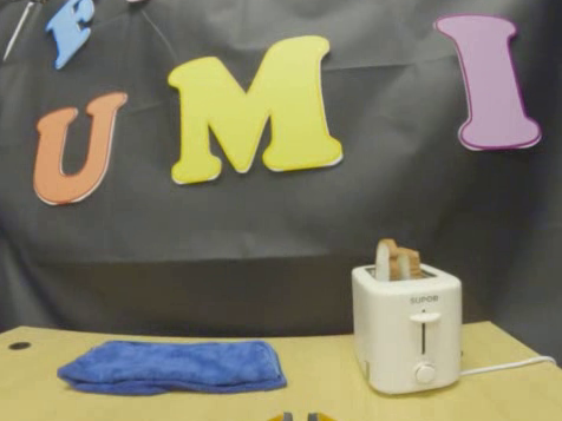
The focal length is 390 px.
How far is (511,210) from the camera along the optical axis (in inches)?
22.56

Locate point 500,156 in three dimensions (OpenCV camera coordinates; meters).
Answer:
(0.375, -0.116, 0.574)

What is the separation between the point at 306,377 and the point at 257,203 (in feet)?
1.226

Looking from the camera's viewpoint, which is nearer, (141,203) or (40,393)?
(40,393)

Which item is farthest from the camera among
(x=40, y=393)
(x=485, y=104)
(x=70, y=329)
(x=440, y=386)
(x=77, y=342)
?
(x=70, y=329)

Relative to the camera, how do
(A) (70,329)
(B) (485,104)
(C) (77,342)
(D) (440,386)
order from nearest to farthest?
(D) (440,386)
(B) (485,104)
(C) (77,342)
(A) (70,329)

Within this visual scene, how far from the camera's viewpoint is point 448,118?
606 mm

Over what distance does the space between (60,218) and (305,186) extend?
634 millimetres

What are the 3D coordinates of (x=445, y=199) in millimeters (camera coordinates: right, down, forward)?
(283, -25, 612)

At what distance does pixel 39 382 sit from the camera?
1.600ft

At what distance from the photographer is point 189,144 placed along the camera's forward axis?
78.4 cm

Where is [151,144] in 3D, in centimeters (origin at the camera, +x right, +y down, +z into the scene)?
(-29.3, -17.4, 81.6)

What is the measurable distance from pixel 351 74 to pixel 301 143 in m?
0.183

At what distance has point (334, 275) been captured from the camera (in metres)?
0.673

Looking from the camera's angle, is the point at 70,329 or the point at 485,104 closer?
the point at 485,104

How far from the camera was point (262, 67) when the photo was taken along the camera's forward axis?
0.751 meters

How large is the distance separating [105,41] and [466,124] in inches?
38.77

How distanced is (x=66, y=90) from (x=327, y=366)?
1066 millimetres

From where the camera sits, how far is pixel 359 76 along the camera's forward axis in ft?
2.220

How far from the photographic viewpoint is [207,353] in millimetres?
581

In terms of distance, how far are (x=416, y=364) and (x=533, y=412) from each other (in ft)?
0.537

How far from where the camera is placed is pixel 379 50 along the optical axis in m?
0.668

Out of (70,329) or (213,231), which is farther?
(70,329)
